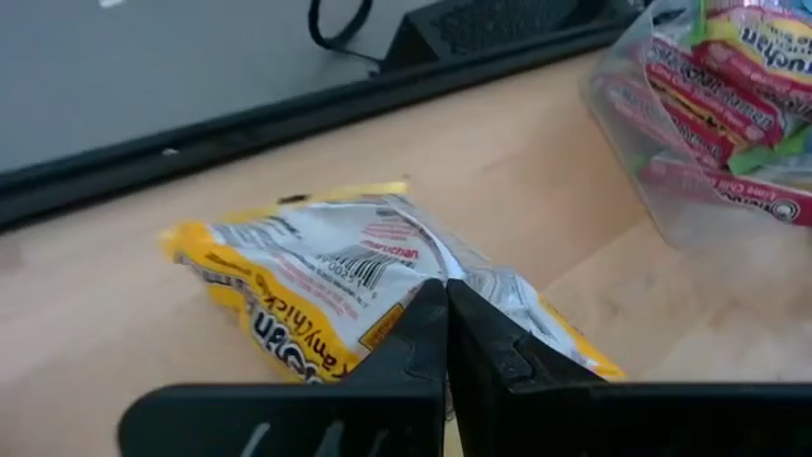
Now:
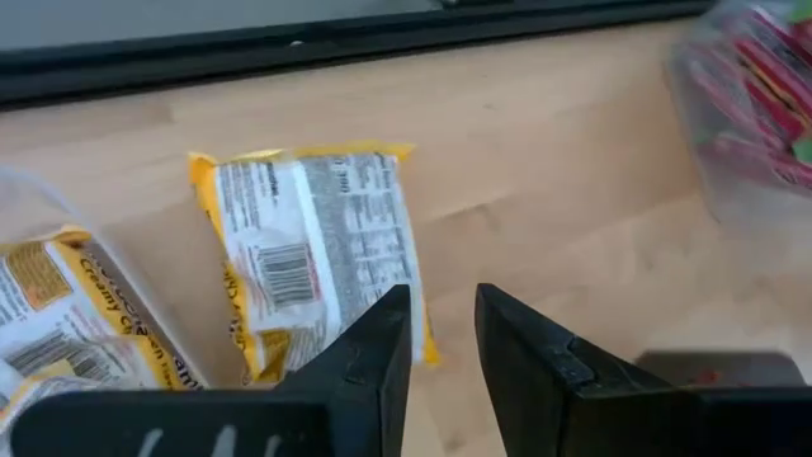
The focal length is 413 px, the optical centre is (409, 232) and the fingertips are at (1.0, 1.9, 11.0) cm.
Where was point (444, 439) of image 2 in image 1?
out of view
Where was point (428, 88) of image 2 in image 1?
[336, 169]
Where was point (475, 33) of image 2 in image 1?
[380, 103]
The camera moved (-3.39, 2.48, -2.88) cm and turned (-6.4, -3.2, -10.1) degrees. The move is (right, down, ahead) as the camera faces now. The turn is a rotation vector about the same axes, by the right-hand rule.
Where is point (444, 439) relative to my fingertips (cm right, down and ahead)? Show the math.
Match in image 1: out of view, so can't triangulate
Depth: about 25.3 cm
Right of the camera = (x - centre x) * depth / focal length = (444 - 409) * 25.3 / 413 = 2.1 cm
Down from the camera = (y - centre y) * depth / focal length = (439 - 232) * 25.3 / 413 = 12.7 cm
Offset = (right, down, depth) - fingertips = (2.1, 12.7, 25.3) - (1.0, 1.9, 11.0) = (1.1, 10.8, 14.3) cm
If I closed now, would that point be between the fingertips? no
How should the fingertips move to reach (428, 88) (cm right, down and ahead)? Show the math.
Match in image 1: (336, 169)
Lens distortion: small
Corrected for the turn = (336, 169) rotated by (6.4, 3.2, 10.1) degrees = (374, 112)
Parallax in x = 374 - 428 = -54 px
Pixels from centre = 374 - 409 = -35 px
Depth = (focal length * move right - pixels from centre * move ahead) / parallax = (413 * (-3.39) - (-35) * (-2.88)) / (-54) = (-1400.07 - 100.8) / (-54) = -1500.87 / (-54) = 27.8 cm
Right of the camera = (x - centre x) * depth / focal length = (428 - 409) * 27.8 / 413 = 1.3 cm
Down from the camera = (y - centre y) * depth / focal length = (88 - 232) * 27.8 / 413 = -9.7 cm
Offset = (right, down, depth) - fingertips = (1.3, -9.7, 27.8) - (1.0, 1.9, 11.0) = (0.3, -11.6, 16.8) cm
If I closed now, would that point be between the fingertips? no
